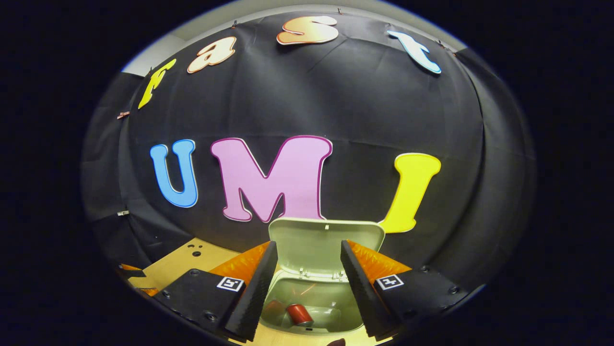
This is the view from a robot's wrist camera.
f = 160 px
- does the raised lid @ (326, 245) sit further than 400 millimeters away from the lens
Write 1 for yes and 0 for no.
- 0
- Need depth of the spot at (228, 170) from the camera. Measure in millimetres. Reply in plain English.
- I'd say 404 millimeters.
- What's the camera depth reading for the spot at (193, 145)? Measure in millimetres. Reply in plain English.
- Approximately 389 millimeters.
